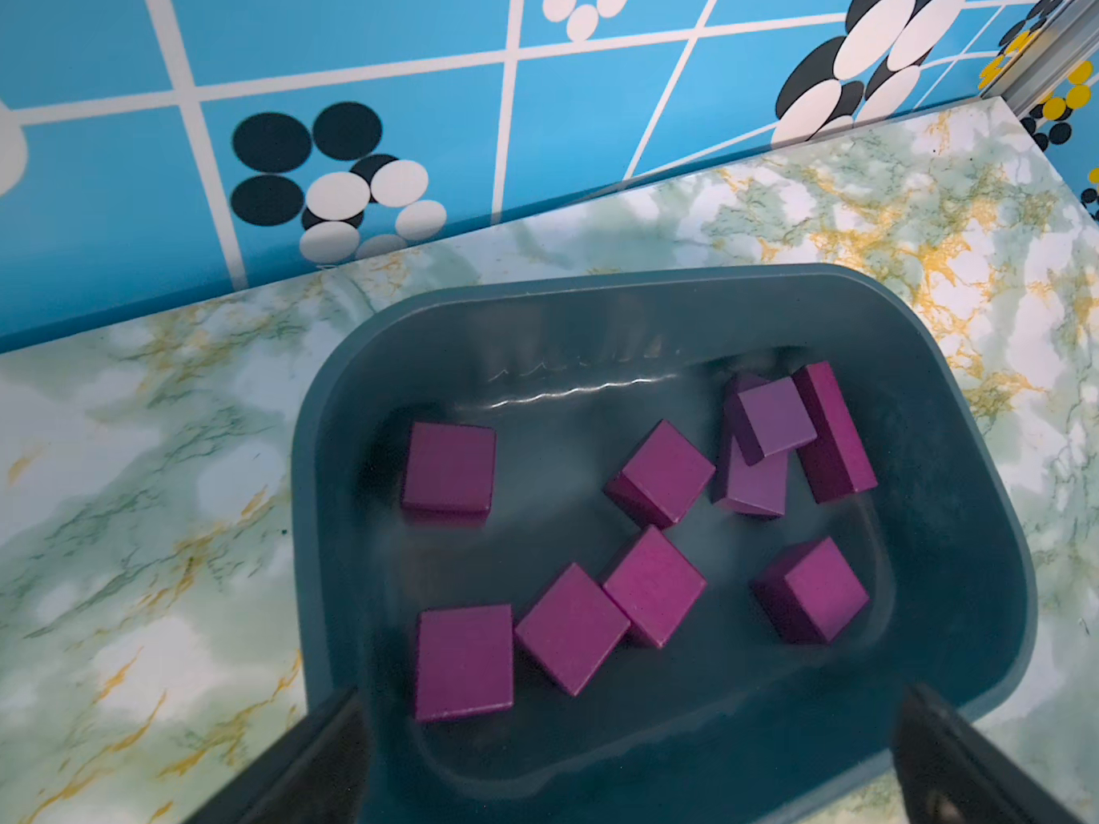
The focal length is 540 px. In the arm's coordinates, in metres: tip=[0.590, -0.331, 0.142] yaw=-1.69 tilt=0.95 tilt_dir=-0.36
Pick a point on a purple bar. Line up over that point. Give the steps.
Purple bar: at (575, 624)
Where the gripper would land: (521, 697)
Gap right in the image: about 0.013 m
Gap up in the image: about 0.021 m
Image right, in the arm's axes = (cos(yaw), sin(yaw)) = (cos(-1.69), sin(-1.69)) = (-0.119, -0.993)
Image up, in the arm's axes = (-sin(yaw), cos(yaw)) = (0.993, -0.119)
Move = gap right * image right + gap up * image up = 0.013 * (-0.119, -0.993) + 0.021 * (0.993, -0.119) = (0.019, -0.015) m
Target = tip + move = (0.590, -0.331) + (0.019, -0.015) = (0.609, -0.346) m
Length of the move = sqrt(0.019^2 + (-0.015)^2) = 0.024 m
Lined up already (within 0.02 m)? 0.024 >= 0.02, so no
